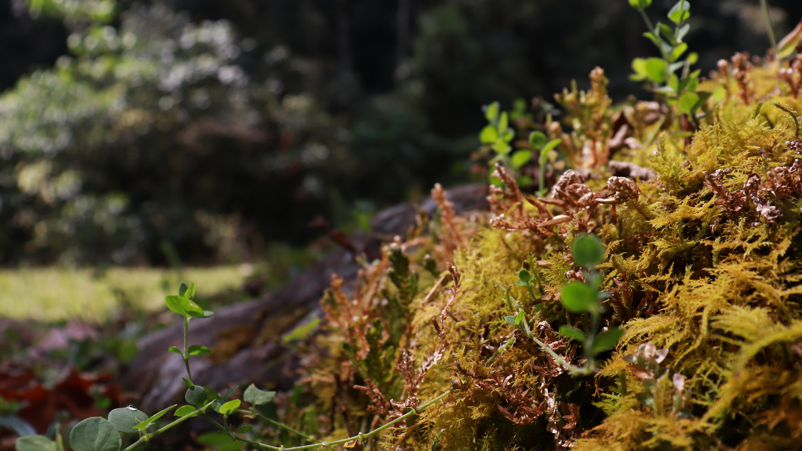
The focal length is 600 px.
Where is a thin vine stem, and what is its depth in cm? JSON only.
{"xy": [349, 439], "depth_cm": 25.2}
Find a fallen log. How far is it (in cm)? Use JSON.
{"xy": [266, 318], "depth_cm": 51.2}
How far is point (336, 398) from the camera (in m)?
0.343
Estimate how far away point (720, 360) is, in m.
0.225
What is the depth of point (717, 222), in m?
0.260
